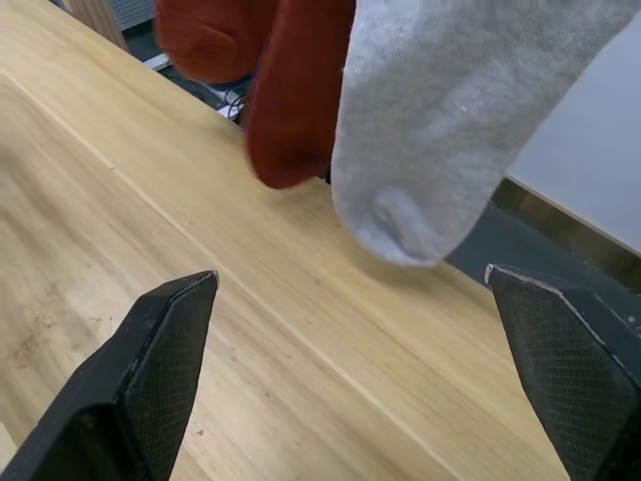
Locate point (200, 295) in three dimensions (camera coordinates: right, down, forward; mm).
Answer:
(-28, 13, 92)

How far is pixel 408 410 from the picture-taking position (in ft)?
0.765

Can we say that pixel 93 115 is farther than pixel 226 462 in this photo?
Yes

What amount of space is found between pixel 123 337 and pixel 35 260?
0.279 metres

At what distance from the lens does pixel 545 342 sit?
0.079 m

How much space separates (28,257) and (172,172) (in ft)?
0.405

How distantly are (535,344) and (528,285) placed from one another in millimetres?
13

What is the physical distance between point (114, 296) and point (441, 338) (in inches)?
8.78

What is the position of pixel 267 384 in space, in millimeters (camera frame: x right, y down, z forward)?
(-33, 90, 241)

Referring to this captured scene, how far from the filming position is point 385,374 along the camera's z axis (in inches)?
9.66

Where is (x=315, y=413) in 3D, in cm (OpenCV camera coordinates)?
(-0.3, 10.4, 23.2)

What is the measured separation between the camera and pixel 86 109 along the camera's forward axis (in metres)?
0.379

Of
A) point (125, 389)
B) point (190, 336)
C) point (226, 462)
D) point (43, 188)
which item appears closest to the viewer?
point (125, 389)

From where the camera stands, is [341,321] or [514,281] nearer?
[514,281]

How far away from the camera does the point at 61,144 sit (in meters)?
0.351

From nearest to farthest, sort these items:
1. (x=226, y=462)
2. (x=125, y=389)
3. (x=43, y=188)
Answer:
(x=125, y=389) → (x=226, y=462) → (x=43, y=188)

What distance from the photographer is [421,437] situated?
22.5 cm

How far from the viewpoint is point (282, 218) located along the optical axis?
0.312 metres

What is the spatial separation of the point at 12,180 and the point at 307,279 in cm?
26.7

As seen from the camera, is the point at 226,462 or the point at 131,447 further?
the point at 226,462

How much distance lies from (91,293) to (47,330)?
1.33 inches

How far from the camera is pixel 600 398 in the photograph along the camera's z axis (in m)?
0.063

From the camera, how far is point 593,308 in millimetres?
70
